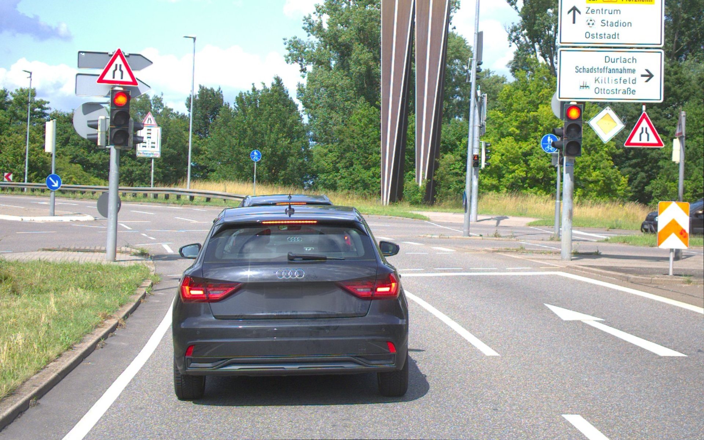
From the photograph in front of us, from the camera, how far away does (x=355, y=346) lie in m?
8.66

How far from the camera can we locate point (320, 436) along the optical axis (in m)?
8.00

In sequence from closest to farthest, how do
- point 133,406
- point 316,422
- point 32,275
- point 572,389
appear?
point 316,422 < point 133,406 < point 572,389 < point 32,275

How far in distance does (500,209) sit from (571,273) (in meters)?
39.2

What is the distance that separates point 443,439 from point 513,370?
9.98 feet

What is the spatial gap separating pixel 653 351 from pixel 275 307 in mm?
4895

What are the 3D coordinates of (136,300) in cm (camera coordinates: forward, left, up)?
(1633, 276, -109)

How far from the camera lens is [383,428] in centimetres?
824

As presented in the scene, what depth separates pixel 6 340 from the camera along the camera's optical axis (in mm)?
11151

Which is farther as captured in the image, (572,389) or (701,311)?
(701,311)

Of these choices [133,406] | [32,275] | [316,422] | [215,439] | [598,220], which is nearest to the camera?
[215,439]

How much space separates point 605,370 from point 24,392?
493 cm

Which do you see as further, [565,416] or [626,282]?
[626,282]

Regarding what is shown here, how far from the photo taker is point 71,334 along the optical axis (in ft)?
38.5

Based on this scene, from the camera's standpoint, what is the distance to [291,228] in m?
9.03

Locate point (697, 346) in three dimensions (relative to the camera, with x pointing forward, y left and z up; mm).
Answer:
(12569, -3484, -1298)

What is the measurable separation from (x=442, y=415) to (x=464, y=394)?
866 millimetres

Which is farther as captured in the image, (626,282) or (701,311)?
(626,282)

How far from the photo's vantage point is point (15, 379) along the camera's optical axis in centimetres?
921

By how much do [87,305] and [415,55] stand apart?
5395 cm

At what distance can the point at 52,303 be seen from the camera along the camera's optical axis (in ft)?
46.8

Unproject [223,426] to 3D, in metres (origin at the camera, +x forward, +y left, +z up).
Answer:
(8.37, 0.84, -1.39)

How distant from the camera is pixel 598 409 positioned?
29.4 feet
